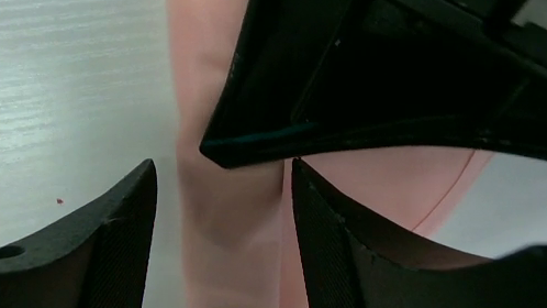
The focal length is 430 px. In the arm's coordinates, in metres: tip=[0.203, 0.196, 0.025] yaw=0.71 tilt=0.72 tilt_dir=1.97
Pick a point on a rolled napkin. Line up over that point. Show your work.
Rolled napkin: at (225, 226)
Spot straight below the gripper: (209, 150)
Error right in the picture ≈ 0.005 m
Error up in the picture ≈ -0.031 m
Picture right, in the arm's axes = (cos(yaw), sin(yaw)) = (cos(0.71), sin(0.71)) = (0.758, 0.652)
Picture up, in the arm's axes = (-sin(yaw), cos(yaw)) = (-0.652, 0.758)
Move = error right * picture right + error up * picture up = 0.005 * (0.758, 0.652) + (-0.031) * (-0.652, 0.758) = (0.024, -0.020) m
New position = tip + move = (0.203, 0.196) + (0.024, -0.020) = (0.227, 0.176) m
Distance to move = sqrt(0.024^2 + (-0.020)^2) = 0.031 m
Lined up to begin with (within 0.02 m)? 0.031 >= 0.02, so no
